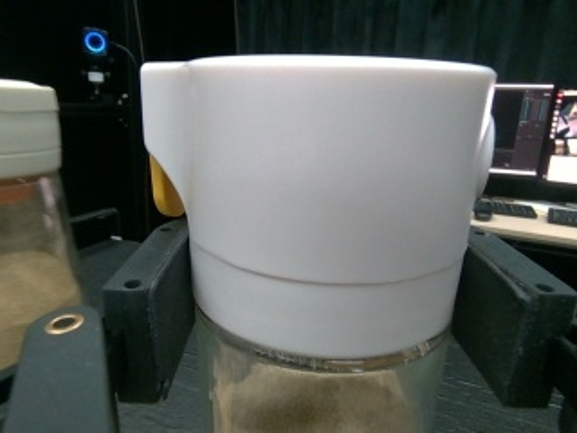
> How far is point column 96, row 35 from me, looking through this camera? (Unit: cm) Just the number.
109
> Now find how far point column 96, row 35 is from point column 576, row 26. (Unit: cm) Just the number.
246
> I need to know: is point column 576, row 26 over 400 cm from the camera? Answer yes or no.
no
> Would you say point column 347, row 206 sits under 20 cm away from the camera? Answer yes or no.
yes
